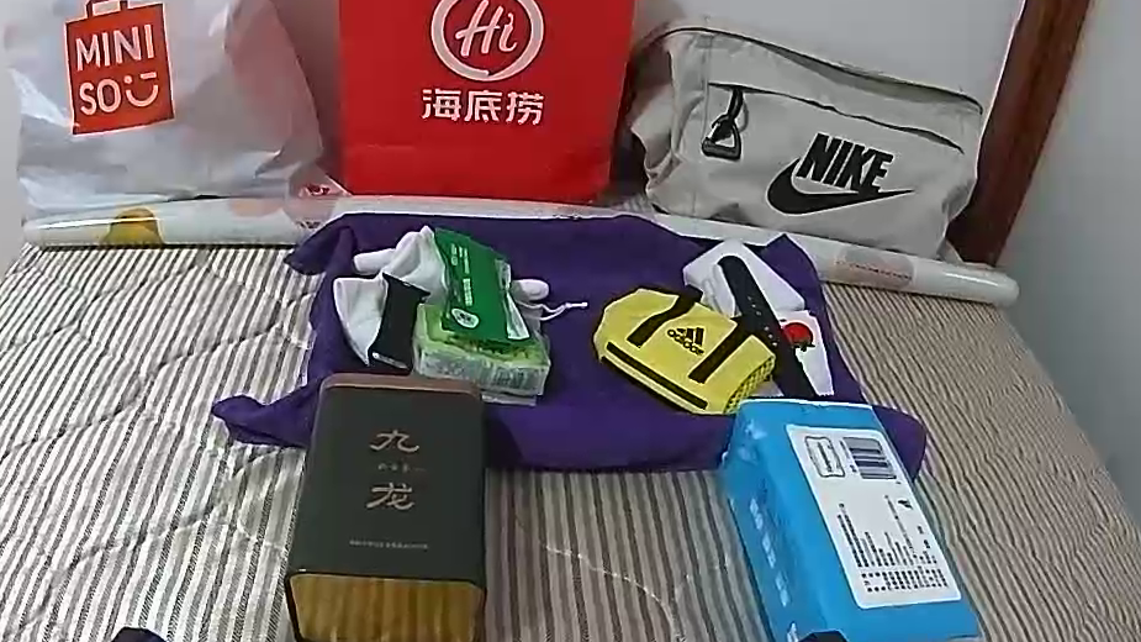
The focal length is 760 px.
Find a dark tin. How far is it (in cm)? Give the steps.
Position in the image: (386, 509)
Endpoints: (295, 511), (485, 519)
Size in the image = sqrt((485 - 295)^2 + (519 - 511)^2) = 190 px
True size ≈ 7.8 cm
Distance from the camera = focal length * true size / size in the image = 760 * 7.8 / 190 = 31.2 cm
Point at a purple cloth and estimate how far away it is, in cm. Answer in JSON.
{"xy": [593, 416], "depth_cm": 39.9}
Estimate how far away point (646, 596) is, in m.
0.362
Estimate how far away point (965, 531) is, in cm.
41.0
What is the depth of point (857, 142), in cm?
56.1
